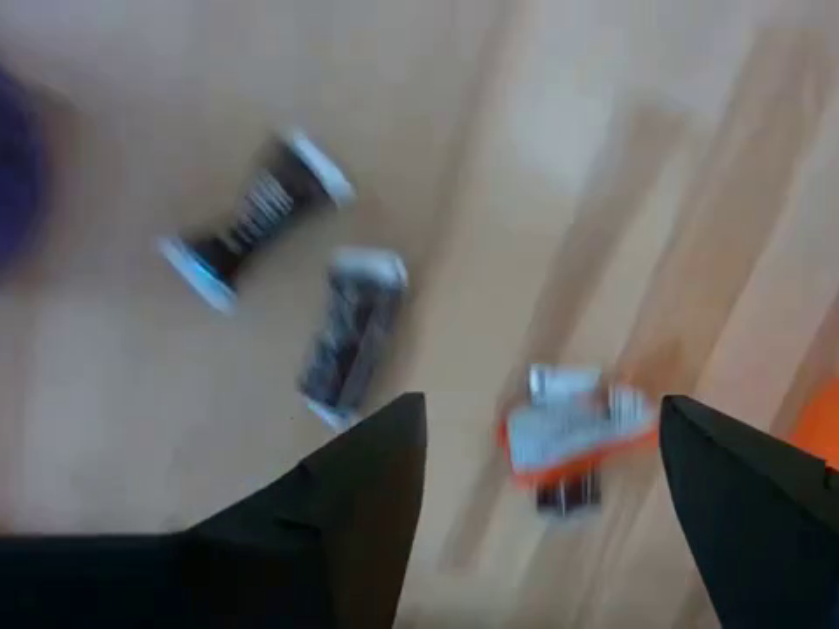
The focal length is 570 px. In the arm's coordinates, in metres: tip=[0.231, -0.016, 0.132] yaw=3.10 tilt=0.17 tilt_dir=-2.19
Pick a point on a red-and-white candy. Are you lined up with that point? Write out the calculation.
Red-and-white candy: pixel (574, 437)
Where the gripper would land: (488, 297)
Offset right in the picture: about 0.035 m
Offset up in the picture: about -0.059 m
Picture right, in the arm's axes = (cos(yaw), sin(yaw)) = (cos(3.10), sin(3.10)) = (-0.999, 0.042)
Picture up, in the arm's axes = (-sin(yaw), cos(yaw)) = (-0.042, -0.999)
Move = offset right * picture right + offset up * picture up = 0.035 * (-0.999, 0.042) + (-0.059) * (-0.042, -0.999) = (-0.032, 0.060) m
Target = tip + move = (0.231, -0.016) + (-0.032, 0.060) = (0.199, 0.044) m
Length of the move = sqrt((-0.032)^2 + 0.060^2) = 0.068 m
Lined up (within 0.02 m)? 0.068 >= 0.02, so no
